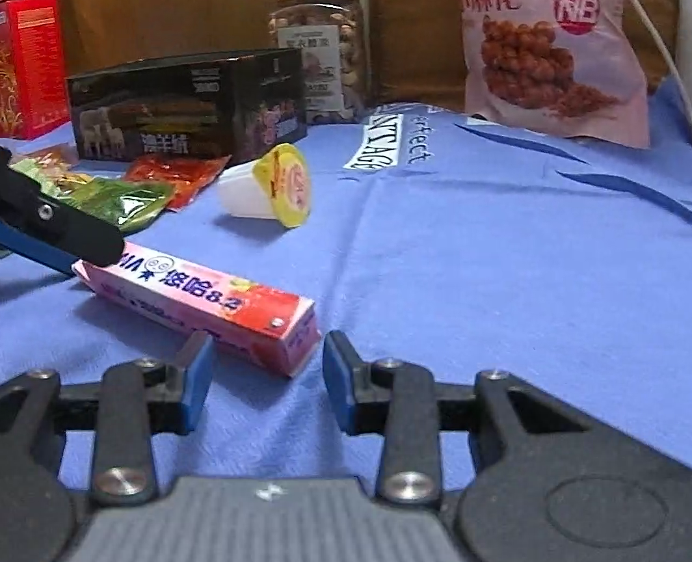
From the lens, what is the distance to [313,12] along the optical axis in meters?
0.426

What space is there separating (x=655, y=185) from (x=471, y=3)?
256 mm

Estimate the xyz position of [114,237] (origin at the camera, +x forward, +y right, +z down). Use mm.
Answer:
(169, -88, -16)

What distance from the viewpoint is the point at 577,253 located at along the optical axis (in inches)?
8.81

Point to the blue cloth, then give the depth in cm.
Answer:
(505, 279), 21.2 cm

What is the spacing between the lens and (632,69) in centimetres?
32.1

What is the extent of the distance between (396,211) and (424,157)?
0.321 feet

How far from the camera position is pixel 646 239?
22.8cm

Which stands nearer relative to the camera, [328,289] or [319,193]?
[328,289]

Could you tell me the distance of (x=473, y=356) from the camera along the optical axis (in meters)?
0.175

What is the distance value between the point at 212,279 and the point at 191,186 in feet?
0.545

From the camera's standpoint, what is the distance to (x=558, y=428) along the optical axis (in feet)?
0.248

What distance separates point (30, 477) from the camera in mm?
50

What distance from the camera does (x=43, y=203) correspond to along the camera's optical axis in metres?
0.143

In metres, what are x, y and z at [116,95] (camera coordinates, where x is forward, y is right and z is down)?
(0.361, -0.196, -0.159)

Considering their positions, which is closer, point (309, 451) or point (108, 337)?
point (309, 451)

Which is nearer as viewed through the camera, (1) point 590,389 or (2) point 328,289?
(1) point 590,389

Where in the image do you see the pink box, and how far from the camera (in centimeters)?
(207, 307), 16.0 centimeters

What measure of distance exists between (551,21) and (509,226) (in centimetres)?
21.8
